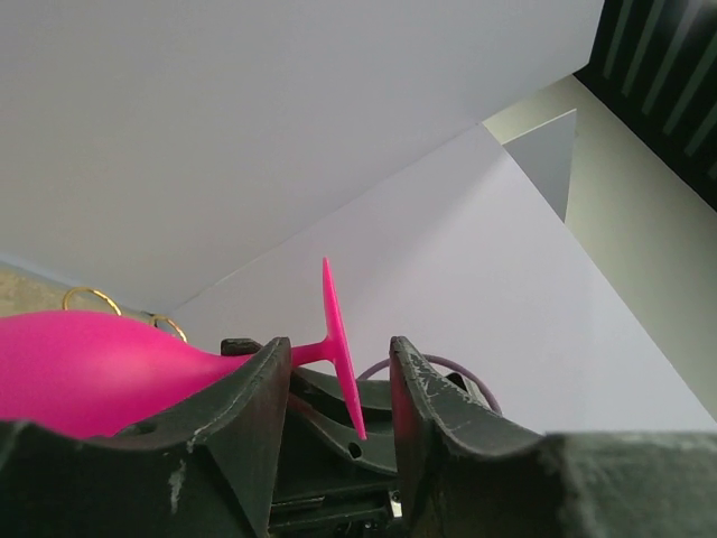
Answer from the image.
Operator: Estimate the real-world distance between pixel (223, 241) and pixel (506, 372).
Options: 129cm | 252cm | 66cm | 493cm
Robot: 66cm
Operator: Depth-wise, pixel (371, 392) or pixel (655, 52): which comes first?
Options: pixel (371, 392) | pixel (655, 52)
Robot: pixel (371, 392)
Operator: How far is pixel (394, 22) from where the picture was taken?
Options: 38cm | 71cm
Robot: 71cm
Operator: Which lies at the greater depth: pixel (20, 165) or pixel (223, 241)?
Options: pixel (20, 165) | pixel (223, 241)
Robot: pixel (223, 241)
Operator: Which of these is closer to the viewer: pixel (642, 135) or pixel (506, 372)?
Options: pixel (642, 135) | pixel (506, 372)
Robot: pixel (506, 372)
